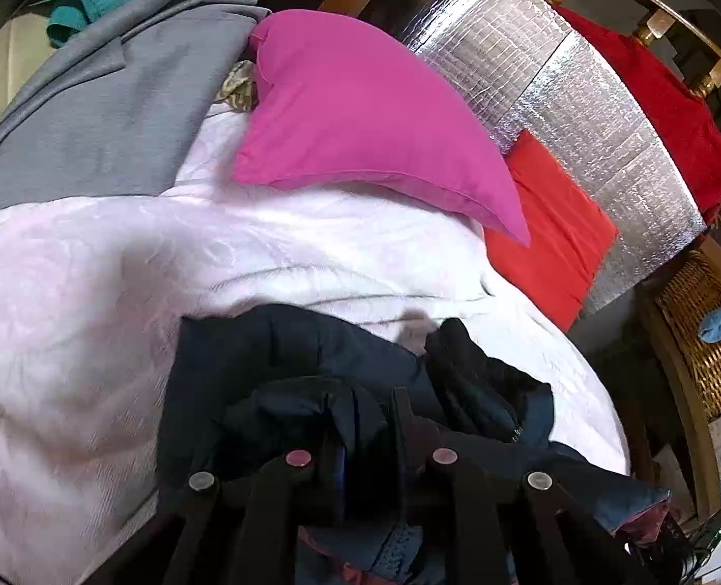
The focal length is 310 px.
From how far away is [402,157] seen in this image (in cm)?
25.1

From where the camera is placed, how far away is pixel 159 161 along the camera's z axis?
0.823 feet

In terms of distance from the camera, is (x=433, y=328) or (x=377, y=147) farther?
(x=433, y=328)

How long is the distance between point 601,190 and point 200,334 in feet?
2.991

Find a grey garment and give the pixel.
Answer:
(111,111)

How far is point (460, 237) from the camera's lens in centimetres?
39.9

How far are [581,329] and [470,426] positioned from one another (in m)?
0.939

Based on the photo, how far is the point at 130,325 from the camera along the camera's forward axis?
0.169 meters

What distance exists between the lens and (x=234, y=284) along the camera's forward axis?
0.783 feet

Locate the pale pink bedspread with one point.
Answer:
(86, 299)

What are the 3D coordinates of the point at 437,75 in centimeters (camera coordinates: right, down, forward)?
(8.8, -25.9, 29.6)

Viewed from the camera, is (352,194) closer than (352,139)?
No

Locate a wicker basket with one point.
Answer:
[718, 368]

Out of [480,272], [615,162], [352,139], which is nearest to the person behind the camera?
[352,139]

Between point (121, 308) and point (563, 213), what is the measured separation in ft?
2.671

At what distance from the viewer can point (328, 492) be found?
0.067 metres

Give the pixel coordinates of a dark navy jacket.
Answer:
[315,360]

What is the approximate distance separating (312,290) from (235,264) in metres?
0.073

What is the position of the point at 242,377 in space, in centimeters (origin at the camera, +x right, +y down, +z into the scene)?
(-6.4, 4.5, 15.7)

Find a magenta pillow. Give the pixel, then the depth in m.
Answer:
(366, 121), 0.228 m

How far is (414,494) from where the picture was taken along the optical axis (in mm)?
65

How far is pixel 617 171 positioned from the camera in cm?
55.9

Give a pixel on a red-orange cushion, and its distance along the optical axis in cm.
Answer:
[554,223], 61.2 cm
